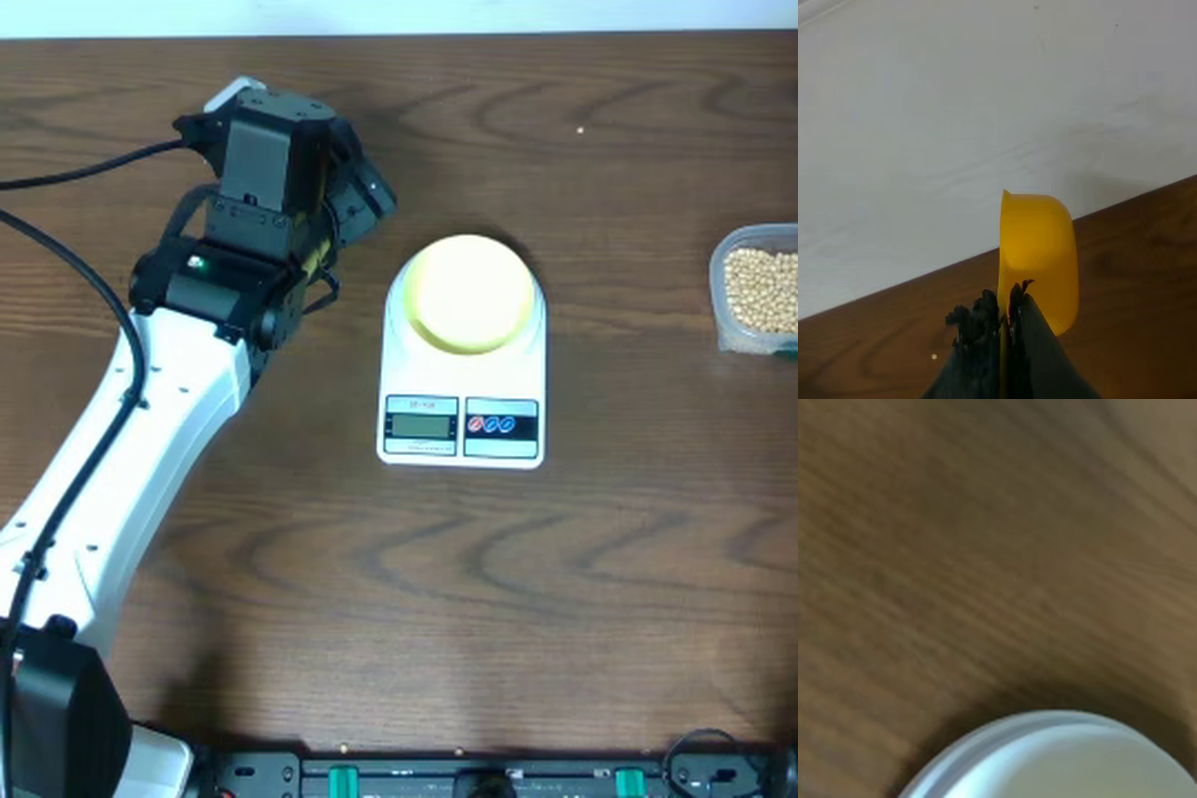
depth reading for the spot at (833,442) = 30.0 cm.
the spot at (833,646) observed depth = 29.1 cm.
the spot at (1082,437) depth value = 34.7 cm.
